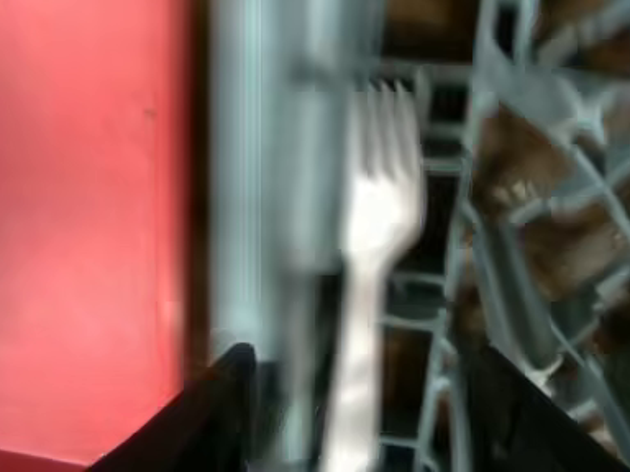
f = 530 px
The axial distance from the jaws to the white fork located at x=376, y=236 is 2.2 inches.
